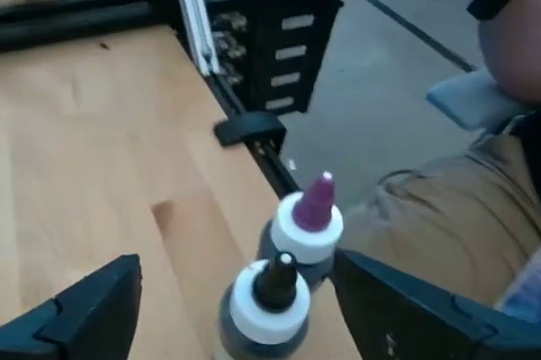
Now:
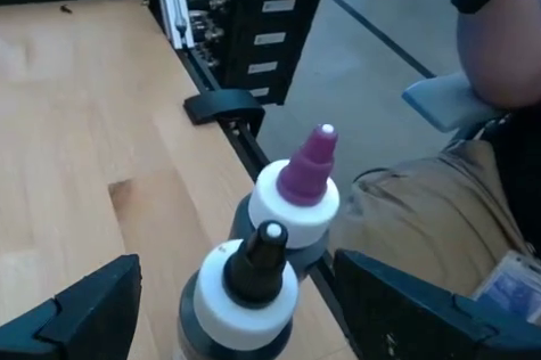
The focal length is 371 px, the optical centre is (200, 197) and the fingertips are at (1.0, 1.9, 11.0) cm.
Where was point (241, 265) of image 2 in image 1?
[265, 281]
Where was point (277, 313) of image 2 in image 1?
[294, 316]
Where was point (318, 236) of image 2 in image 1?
[327, 254]
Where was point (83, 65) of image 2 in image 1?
[123, 98]
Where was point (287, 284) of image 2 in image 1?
[300, 293]
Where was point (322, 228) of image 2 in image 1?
[329, 248]
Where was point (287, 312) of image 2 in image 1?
[302, 315]
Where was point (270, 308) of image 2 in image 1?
[288, 312]
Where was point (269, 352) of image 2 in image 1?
[291, 346]
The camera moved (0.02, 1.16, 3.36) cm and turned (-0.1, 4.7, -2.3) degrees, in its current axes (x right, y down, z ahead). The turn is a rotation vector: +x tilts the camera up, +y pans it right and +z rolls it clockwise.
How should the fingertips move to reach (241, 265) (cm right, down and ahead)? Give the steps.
Match in image 1: (265, 281)
Lens distortion: small
With the camera's turn undone = (265, 281) rotated by (0.1, -4.7, 2.3) degrees = (231, 281)
Parallax in y = 281 - 265 = 16 px
Pixels from centre = 281 - 197 = 84 px
Depth = (focal length · move down - pixels from centre · move ahead) / parallax = (371 · 1.16 - 84 · 3.36) / 16 = (430.36 - 282.24) / 16 = 148.12 / 16 = 9.3 cm
Right of the camera = (x - centre x) · depth / focal length = (241 - 200) · 9.3 / 371 = 1.0 cm
Down from the camera = (y - centre y) · depth / focal length = (265 - 197) · 9.3 / 371 = 1.7 cm
Offset = (right, down, depth) - fingertips = (1.0, 1.7, 9.3) - (1.0, 1.9, 11.0) = (0.0, -0.2, -1.7) cm
If I closed now, would that point be between the fingertips? yes
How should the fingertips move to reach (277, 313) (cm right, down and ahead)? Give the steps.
Match in image 1: (294, 316)
Lens distortion: small
With the camera's turn undone = (294, 316) rotated by (0.1, -4.7, 2.3) degrees = (257, 316)
Parallax in x = 257 - 277 = -20 px
Pixels from centre = 257 - 200 = 57 px
Depth = (focal length · move right - pixels from centre · move ahead) / parallax = (371 · 0.02 - 57 · 3.36) / (-20) = (7.42 - 191.52) / (-20) = -184.1 / (-20) = 9.2 cm
Right of the camera = (x - centre x) · depth / focal length = (277 - 200) · 9.2 / 371 = 1.9 cm
Down from the camera = (y - centre y) · depth / focal length = (313 - 197) · 9.2 / 371 = 2.9 cm
Offset = (right, down, depth) - fingertips = (1.9, 2.9, 9.2) - (1.0, 1.9, 11.0) = (0.9, 1.0, -1.8) cm
If I closed now, would that point be between the fingertips? yes
